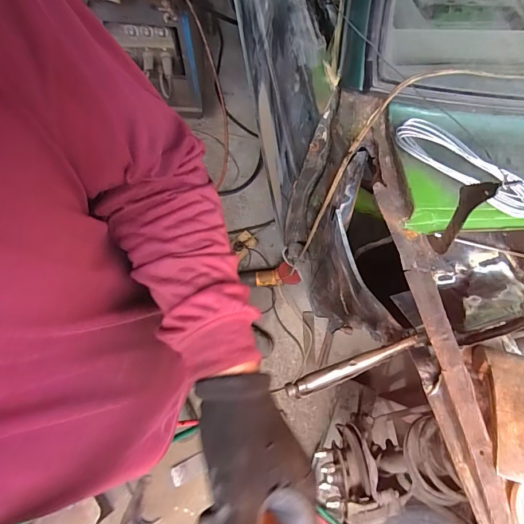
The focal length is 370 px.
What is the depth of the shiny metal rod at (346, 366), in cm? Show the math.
Opposite edges: (286, 393), (425, 340)
True size ≈ 19.2 cm
Apparent size = √((425 - 286)² + (393 - 340)²) = 149 px
Distance from the camera = focal length × true size / apparent size = 370 × 19.2 / 149 = 47.7 cm
